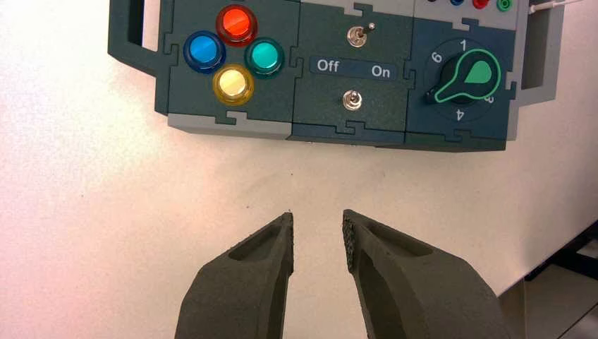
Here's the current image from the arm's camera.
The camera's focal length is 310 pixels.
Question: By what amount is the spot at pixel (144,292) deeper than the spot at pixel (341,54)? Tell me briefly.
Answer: Close to 0.073 m.

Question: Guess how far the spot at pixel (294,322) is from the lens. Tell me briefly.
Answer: The camera is 0.353 m from the spot at pixel (294,322).

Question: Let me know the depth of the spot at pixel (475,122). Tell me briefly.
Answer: Depth: 0.274 m.

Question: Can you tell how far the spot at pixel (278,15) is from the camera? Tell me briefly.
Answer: Somewhere near 0.248 m.

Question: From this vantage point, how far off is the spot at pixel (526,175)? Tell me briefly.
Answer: That's 0.381 m.

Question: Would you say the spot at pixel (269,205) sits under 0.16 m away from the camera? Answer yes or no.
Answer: no

